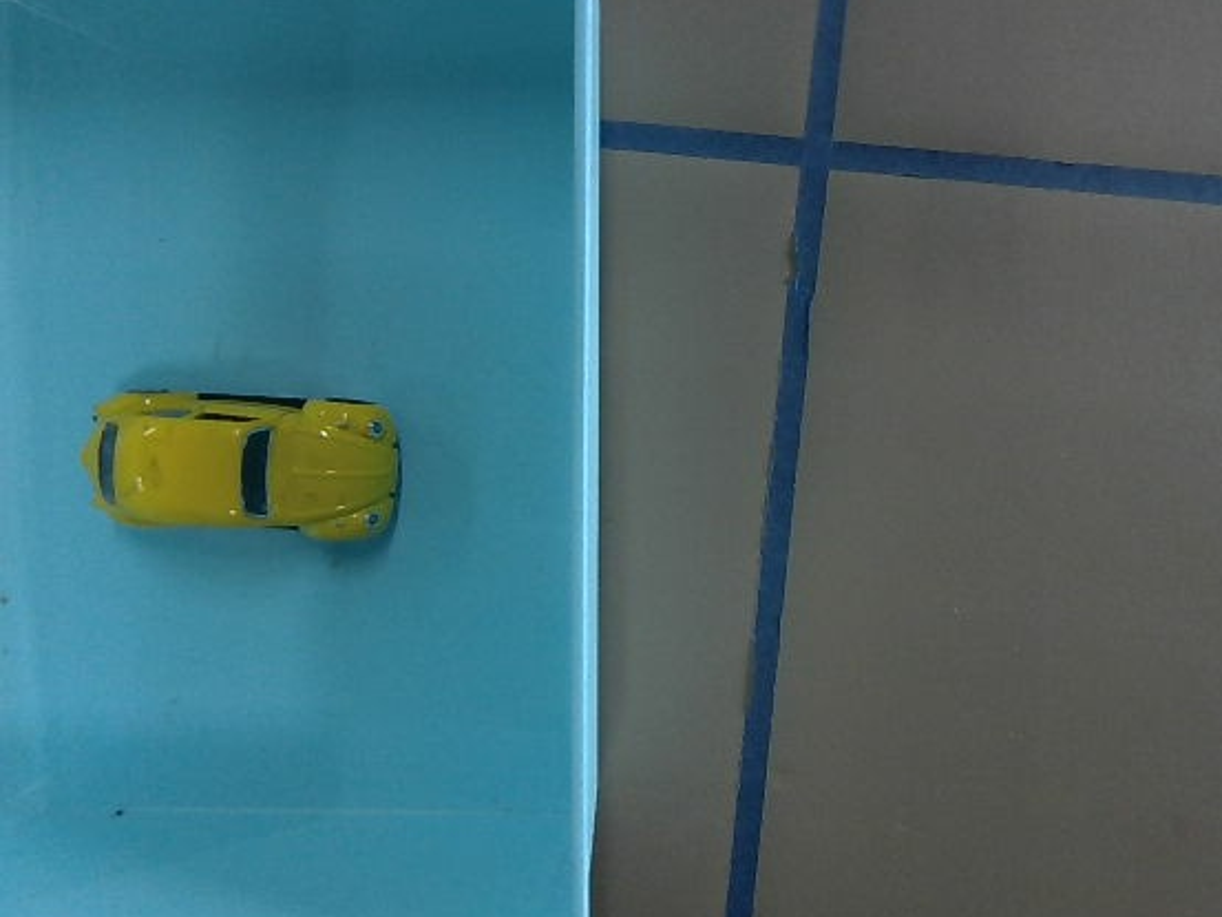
how wide the car is?
[a] 36.1 centimetres
[b] 18.1 centimetres
[c] 4.5 centimetres
[d] 9.1 centimetres
=> [c] 4.5 centimetres
Estimate how far from the lens the car is.
[a] 50.2 centimetres
[b] 14.5 centimetres
[c] 21.9 centimetres
[d] 33.2 centimetres
=> [d] 33.2 centimetres
